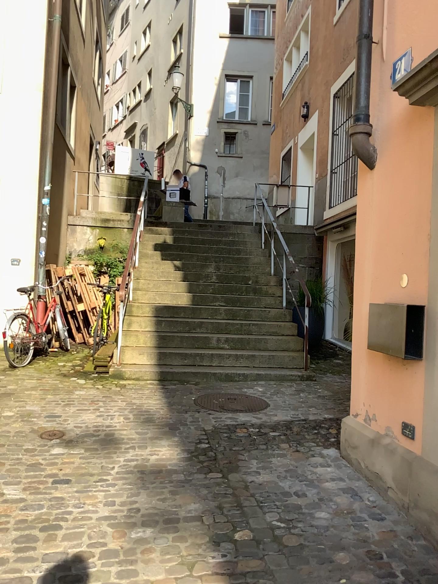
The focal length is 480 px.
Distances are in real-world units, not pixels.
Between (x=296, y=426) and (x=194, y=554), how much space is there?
1861 mm

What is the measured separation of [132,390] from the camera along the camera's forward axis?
4812mm

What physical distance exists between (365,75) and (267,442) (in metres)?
2.66

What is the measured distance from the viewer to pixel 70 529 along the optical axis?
7.67 feet

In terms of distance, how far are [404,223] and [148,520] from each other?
212cm

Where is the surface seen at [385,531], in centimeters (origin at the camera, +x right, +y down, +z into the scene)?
(82, 119, 239)

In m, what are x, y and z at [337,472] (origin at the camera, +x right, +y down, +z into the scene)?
(0.75, 1.15, 3.07)

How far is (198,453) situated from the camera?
10.8ft

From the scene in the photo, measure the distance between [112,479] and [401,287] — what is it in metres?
2.03

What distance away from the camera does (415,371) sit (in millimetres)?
2582

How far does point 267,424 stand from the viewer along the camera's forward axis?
394 centimetres

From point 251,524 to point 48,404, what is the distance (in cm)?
254

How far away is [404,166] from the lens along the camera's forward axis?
278 centimetres

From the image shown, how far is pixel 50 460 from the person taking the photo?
311cm

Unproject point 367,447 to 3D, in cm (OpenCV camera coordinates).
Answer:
(91, 96, 297)

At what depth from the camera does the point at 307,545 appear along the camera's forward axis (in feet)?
7.45

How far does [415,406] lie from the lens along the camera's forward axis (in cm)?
257
